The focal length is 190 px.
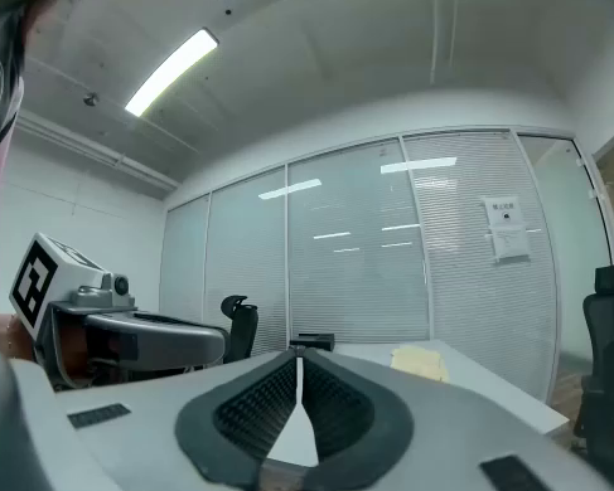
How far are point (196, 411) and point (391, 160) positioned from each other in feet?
5.789

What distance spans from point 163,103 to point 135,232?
1.867 meters

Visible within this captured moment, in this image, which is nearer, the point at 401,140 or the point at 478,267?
the point at 478,267

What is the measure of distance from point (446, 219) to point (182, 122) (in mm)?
3529

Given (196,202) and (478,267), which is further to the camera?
(196,202)

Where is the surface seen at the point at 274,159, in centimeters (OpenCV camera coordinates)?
(-34.2, -91.1, 189.9)

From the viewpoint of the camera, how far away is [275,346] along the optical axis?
1.482m

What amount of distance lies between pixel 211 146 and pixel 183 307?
2.242 metres

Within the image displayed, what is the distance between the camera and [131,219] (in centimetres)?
210.6

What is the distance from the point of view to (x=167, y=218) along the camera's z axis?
250.6 centimetres

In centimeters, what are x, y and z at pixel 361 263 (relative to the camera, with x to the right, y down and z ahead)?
(40.2, 13.5, 138.2)

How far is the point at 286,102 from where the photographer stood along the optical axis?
80.45 inches

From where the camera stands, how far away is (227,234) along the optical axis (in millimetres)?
1929

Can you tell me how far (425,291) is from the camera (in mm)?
1173

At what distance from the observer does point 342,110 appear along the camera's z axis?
173.3cm

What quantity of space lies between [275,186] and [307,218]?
508 millimetres

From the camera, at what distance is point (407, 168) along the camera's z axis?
1.384 m

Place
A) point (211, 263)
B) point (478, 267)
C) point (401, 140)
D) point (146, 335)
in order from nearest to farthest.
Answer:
point (146, 335), point (478, 267), point (401, 140), point (211, 263)

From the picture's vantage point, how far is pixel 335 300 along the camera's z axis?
1393 millimetres

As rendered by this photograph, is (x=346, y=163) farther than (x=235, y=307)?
Yes

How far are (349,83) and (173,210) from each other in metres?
2.883

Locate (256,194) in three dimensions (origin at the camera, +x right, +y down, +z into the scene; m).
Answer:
(-0.517, -0.528, 1.896)

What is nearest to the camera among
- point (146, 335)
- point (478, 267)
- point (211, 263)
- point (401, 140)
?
point (146, 335)
